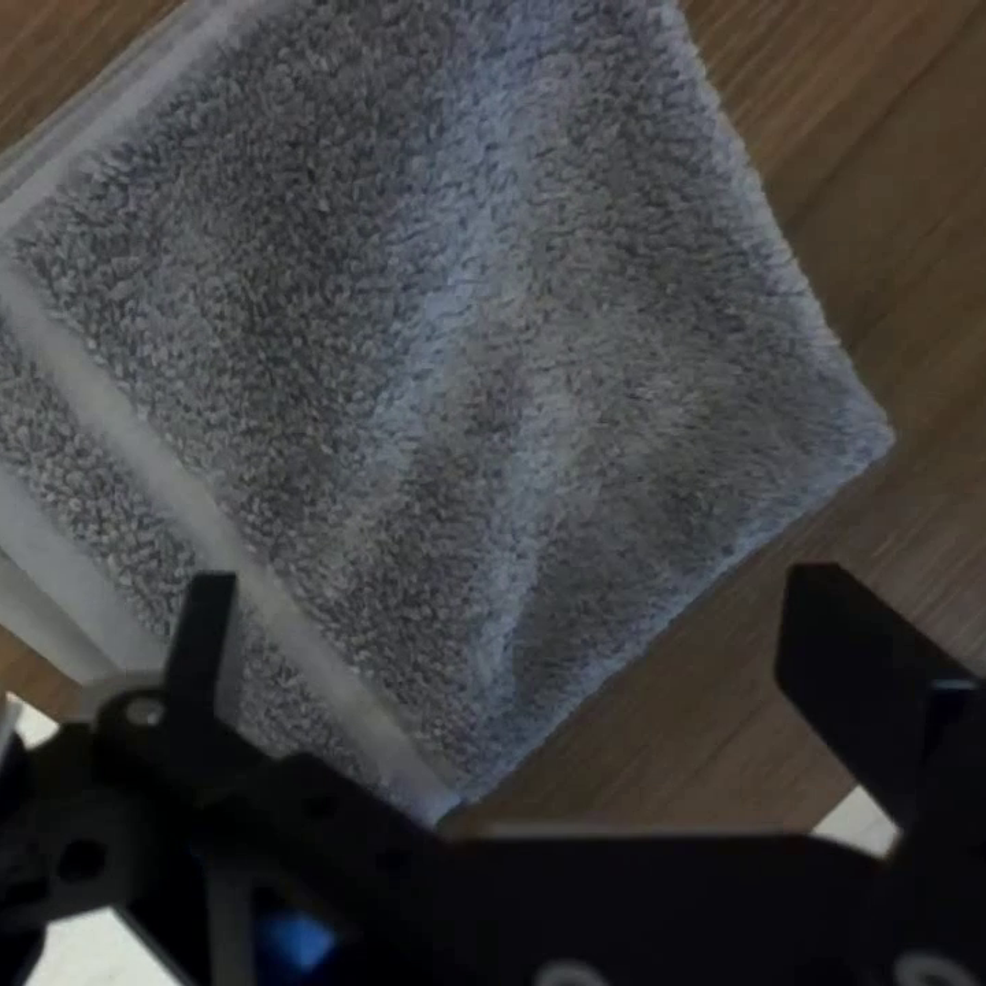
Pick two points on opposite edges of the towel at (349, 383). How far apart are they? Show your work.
True size ≈ 16.3 cm
Edge pixels: (74, 619), (706, 79)
Apparent size = √((706 − 74)² + (619 − 79)²) = 831 px
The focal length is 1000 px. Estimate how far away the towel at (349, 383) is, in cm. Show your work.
Distance = focal length × true size / apparent size = 1000 × 16.3 / 831 = 19.6 cm
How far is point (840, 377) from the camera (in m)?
0.212
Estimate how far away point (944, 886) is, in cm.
7.8
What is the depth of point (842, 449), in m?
0.220
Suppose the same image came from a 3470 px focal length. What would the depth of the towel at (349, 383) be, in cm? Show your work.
Distance = focal length × true size / apparent size = 3470 × 16.3 / 831 = 68.1 cm
